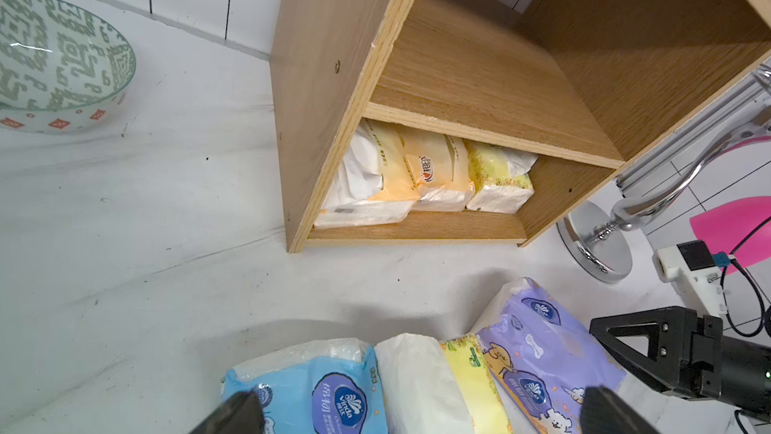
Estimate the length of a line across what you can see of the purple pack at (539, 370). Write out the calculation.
True size ~ 9.2 cm
Opposite edges: (511, 397), (586, 329)
Size in the image = sqrt((586 - 511)**2 + (397 - 329)**2) = 101 px
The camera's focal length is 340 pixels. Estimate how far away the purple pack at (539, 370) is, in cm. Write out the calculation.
Depth = focal length * true size / size in the image = 340 * 9.2 / 101 = 31.0 cm
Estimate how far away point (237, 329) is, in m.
0.258
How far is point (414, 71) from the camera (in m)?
0.247
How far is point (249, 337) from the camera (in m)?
0.260
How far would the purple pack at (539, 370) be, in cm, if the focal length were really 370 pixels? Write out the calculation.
Depth = focal length * true size / size in the image = 370 * 9.2 / 101 = 33.7 cm
